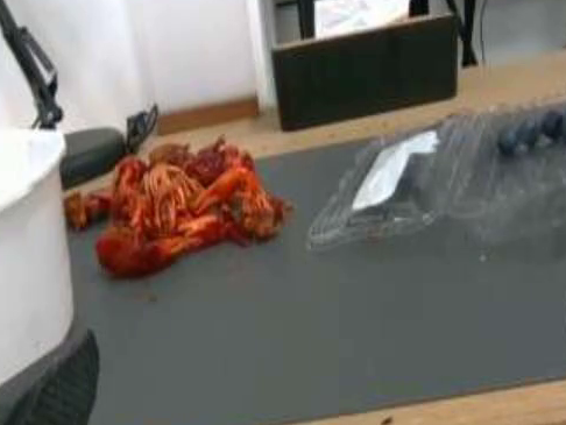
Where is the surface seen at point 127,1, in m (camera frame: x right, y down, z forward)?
(-0.224, -0.225, 0.838)

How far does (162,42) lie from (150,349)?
553 mm

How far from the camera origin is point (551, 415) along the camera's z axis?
0.802 ft

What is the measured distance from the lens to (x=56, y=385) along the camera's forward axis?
0.320ft

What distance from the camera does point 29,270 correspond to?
317 millimetres

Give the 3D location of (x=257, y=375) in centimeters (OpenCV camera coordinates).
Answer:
(-1.4, 6.7, 30.3)

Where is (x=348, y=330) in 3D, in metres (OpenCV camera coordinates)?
(0.038, 0.051, 0.323)

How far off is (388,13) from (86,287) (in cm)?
47.3

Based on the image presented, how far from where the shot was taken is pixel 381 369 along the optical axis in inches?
11.38

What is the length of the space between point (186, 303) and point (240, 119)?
466 millimetres

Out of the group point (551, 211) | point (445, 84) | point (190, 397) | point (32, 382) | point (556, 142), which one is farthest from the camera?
point (445, 84)

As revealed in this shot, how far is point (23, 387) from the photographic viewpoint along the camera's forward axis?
0.305ft

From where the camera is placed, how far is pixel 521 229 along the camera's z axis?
0.387m

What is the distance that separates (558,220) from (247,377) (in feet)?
0.767

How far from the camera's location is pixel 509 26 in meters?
2.961

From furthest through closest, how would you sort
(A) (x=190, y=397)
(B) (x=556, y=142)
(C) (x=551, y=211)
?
1. (B) (x=556, y=142)
2. (C) (x=551, y=211)
3. (A) (x=190, y=397)

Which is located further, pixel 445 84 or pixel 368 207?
pixel 445 84

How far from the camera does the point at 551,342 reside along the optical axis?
0.931 feet

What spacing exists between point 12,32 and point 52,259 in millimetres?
483

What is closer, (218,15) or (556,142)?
(556,142)

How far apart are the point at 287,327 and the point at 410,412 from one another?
0.097m

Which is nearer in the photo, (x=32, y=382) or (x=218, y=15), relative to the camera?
(x=32, y=382)

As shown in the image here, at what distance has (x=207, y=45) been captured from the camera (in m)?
0.827
